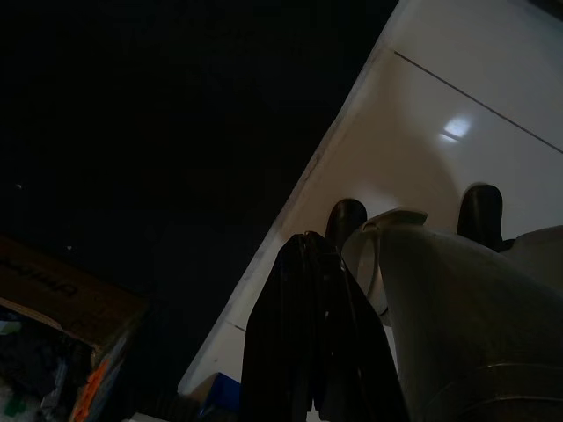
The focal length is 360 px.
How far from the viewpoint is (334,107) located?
63.0 centimetres

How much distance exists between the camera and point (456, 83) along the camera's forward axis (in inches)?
24.88

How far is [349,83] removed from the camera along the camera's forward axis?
62.5 cm

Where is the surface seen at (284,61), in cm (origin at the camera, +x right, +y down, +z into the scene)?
(-0.5, -25.0, 61.1)

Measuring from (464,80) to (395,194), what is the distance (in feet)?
0.758

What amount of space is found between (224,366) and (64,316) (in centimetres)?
30.0

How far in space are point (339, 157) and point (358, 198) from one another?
8.1 centimetres

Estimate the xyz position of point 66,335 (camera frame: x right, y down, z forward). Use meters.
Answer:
(-0.304, 0.174, 0.490)

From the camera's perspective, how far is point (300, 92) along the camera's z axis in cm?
62.2

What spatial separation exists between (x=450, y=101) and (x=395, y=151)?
130 millimetres

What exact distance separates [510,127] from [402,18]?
0.273 metres

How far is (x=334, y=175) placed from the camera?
64.8cm

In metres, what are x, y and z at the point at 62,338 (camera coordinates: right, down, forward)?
(-0.314, 0.181, 0.496)

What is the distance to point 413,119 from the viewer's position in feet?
2.101

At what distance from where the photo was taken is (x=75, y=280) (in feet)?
1.927

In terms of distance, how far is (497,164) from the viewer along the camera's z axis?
0.650 meters

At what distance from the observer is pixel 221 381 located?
68.4 cm

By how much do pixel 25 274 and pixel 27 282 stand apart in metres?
0.022
